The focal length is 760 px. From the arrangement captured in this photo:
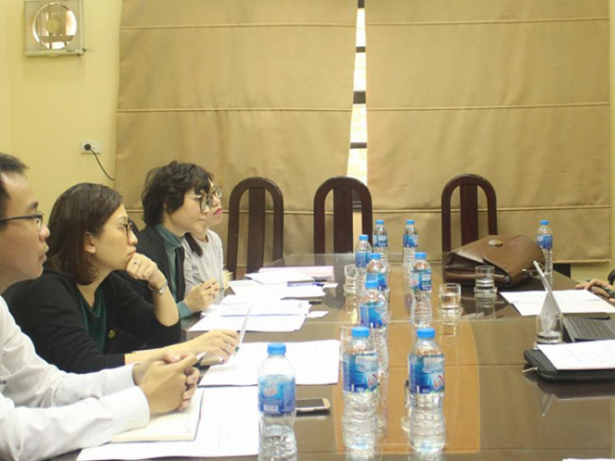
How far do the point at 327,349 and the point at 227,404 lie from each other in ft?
1.60

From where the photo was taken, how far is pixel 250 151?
4878 millimetres

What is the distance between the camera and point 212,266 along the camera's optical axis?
351 cm

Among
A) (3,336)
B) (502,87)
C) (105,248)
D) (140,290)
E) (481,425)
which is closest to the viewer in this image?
(481,425)

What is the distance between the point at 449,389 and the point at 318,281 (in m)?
1.67

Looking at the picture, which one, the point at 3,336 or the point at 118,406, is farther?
the point at 3,336

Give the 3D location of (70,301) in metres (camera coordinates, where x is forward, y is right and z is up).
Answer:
(2.03, -0.62, -0.18)

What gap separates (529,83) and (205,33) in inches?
81.8

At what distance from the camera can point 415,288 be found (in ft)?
7.98

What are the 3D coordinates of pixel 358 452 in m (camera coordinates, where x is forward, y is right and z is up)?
(1.25, 0.08, -0.36)

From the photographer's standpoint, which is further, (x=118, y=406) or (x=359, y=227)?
(x=359, y=227)

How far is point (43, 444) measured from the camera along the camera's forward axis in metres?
1.31

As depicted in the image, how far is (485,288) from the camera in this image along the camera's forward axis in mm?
2813

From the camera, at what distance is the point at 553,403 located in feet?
4.86

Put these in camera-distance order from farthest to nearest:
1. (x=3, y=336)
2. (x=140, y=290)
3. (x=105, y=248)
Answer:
(x=140, y=290) > (x=105, y=248) > (x=3, y=336)

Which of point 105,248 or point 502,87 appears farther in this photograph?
point 502,87

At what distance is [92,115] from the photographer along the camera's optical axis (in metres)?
5.03

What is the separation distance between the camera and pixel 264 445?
123cm

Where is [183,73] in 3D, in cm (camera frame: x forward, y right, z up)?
(490, -79, 101)

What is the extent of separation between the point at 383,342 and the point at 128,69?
3610 millimetres

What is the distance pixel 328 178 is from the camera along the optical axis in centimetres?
476

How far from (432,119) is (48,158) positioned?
2506mm

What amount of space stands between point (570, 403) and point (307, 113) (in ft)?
11.7
